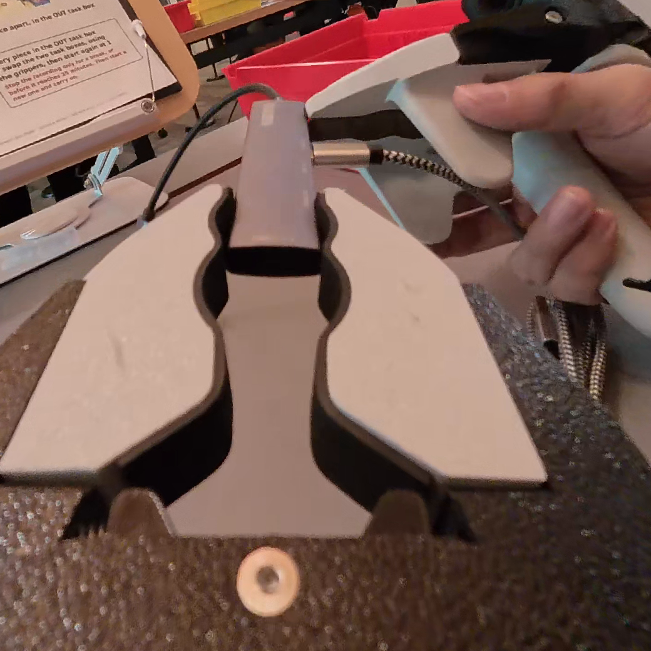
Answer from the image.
how far away is point (428, 186) from point (318, 163)
(Unit: metres) Leave out the unit.
0.059
Depth reading at point (443, 522)? (Unit: metres) Leave out the unit.
0.072
Estimate the camera's range to point (87, 86). (Unit: metres) Leave out the unit.
0.382
